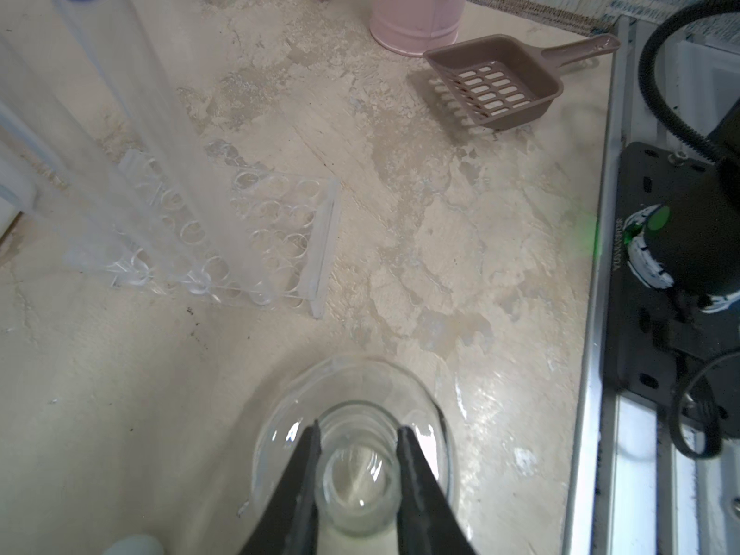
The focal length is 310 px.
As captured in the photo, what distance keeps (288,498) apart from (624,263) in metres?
0.239

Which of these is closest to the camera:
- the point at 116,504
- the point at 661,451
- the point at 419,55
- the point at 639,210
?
the point at 116,504

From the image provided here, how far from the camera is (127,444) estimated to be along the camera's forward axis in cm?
15.6

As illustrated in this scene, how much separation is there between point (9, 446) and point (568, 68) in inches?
19.48

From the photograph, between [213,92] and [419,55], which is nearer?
[213,92]

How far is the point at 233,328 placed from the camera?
0.183 meters

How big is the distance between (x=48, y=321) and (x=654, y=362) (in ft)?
1.156

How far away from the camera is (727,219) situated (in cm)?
16.1

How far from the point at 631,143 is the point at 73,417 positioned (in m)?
0.419

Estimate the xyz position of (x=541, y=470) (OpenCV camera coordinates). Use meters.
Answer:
(0.088, 0.093, 0.167)

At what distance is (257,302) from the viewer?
0.624 feet

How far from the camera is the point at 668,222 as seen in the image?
7.44 inches

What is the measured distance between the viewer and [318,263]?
0.669 ft

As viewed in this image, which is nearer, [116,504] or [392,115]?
[116,504]

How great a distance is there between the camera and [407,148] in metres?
0.252

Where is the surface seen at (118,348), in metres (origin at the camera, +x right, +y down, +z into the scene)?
(-0.144, 0.038, 0.174)

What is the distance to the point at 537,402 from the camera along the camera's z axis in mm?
181

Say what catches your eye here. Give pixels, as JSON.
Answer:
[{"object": "clear flask", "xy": [356, 484]}]
